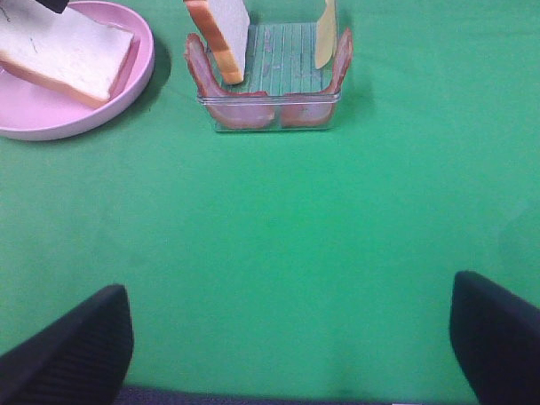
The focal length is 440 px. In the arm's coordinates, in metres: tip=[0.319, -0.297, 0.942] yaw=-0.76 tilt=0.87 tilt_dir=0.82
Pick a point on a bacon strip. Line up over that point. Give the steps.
Bacon strip: at (237, 116)
Going straight down, the gripper lands at: (282, 388)
Error right in the image ≈ -0.040 m
Error up in the image ≈ 0.235 m
Image right, in the arm's axes = (cos(yaw), sin(yaw)) = (cos(-0.76), sin(-0.76)) = (0.725, -0.689)
Image up, in the arm's axes = (-sin(yaw), cos(yaw)) = (0.689, 0.725)
Move = error right · image right + error up · image up = -0.040 · (0.725, -0.689) + 0.235 · (0.689, 0.725) = (0.133, 0.198) m
New position = tip + move = (0.319, -0.297) + (0.133, 0.198) = (0.452, -0.099) m
Length of the move = √(0.133² + 0.198²) = 0.239 m
Lined up before the move (within 0.02 m)? 0.239 ≥ 0.02, so no
